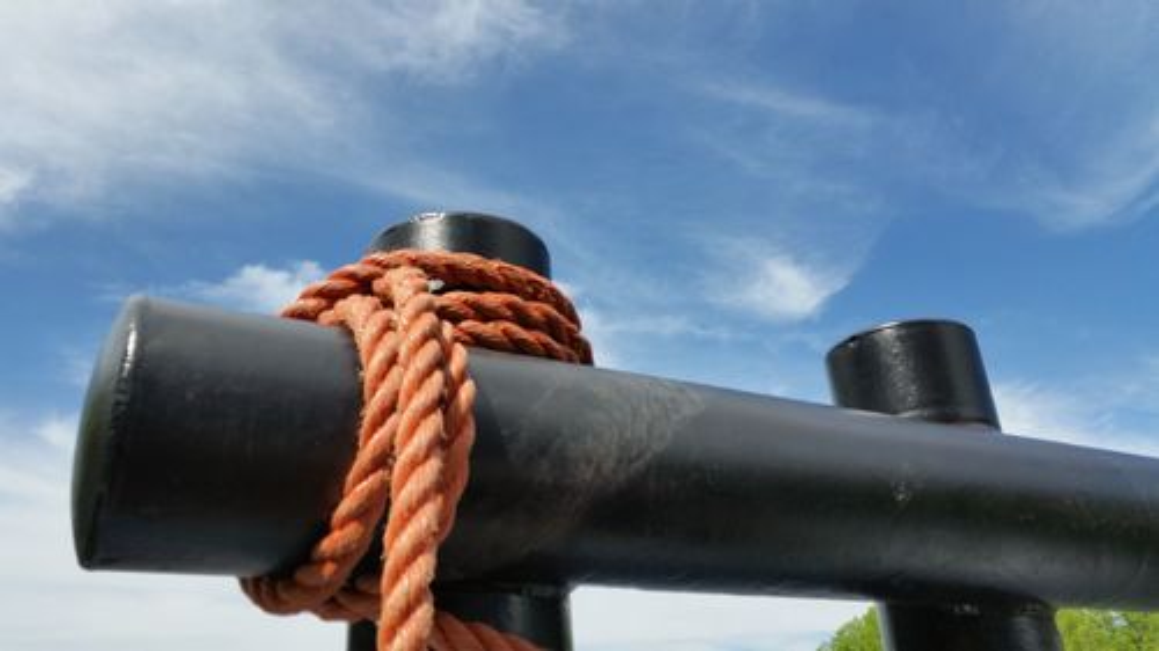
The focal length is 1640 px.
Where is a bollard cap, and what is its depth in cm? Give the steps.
Position in the image: (469, 239)
Endpoints: (381, 232), (545, 249)
Span in the image = √((545 - 381)² + (249 - 232)²) = 165 px
Actual span ≈ 13.0 cm
Distance from the camera = focal length · actual span / span in the image = 1640 · 13.0 / 165 = 129.2 cm
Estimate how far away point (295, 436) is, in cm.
101.6
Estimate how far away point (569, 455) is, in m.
1.099
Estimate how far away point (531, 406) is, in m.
1.100
